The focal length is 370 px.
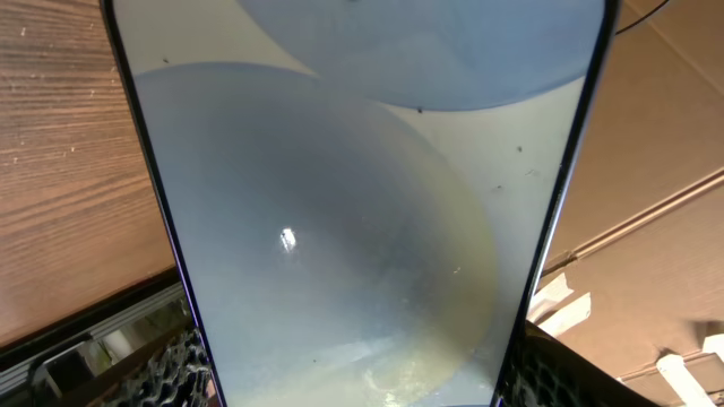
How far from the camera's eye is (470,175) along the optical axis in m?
0.066

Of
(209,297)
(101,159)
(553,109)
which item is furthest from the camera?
(101,159)

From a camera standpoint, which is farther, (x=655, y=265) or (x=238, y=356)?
(x=655, y=265)

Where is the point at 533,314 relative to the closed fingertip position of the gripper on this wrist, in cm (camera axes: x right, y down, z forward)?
(45.2, 25.9, 87.3)

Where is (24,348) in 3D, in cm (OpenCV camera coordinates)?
(-29.4, 12.5, 31.6)

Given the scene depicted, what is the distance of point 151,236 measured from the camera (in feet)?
1.033

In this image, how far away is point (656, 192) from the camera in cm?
75.0

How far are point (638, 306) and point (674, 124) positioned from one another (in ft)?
1.352

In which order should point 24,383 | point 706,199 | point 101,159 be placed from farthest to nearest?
point 706,199 → point 24,383 → point 101,159

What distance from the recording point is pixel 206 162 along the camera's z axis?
67 mm

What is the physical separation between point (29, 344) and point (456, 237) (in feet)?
1.353

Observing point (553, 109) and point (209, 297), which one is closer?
point (553, 109)

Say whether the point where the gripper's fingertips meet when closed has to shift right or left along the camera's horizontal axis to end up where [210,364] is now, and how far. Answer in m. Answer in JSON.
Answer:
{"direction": "left", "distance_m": 0.036}

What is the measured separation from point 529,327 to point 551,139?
44 mm

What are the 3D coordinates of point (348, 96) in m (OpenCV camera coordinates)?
(-0.002, -0.018, 0.062)

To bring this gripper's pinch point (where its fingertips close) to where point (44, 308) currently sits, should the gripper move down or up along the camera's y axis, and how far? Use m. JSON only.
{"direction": "down", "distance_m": 0.049}

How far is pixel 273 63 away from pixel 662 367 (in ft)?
3.726

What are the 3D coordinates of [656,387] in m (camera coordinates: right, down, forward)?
(0.698, 0.435, 0.864)

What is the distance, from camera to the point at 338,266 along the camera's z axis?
7.7 centimetres

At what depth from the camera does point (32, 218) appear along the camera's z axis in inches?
7.86

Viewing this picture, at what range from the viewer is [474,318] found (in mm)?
79

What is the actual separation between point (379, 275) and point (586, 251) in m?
0.943

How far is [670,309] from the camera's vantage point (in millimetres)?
803

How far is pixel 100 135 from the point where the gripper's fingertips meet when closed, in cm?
17.3

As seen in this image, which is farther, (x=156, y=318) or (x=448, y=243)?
(x=156, y=318)

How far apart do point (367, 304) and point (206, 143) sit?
46mm

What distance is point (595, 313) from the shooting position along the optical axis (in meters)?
0.889
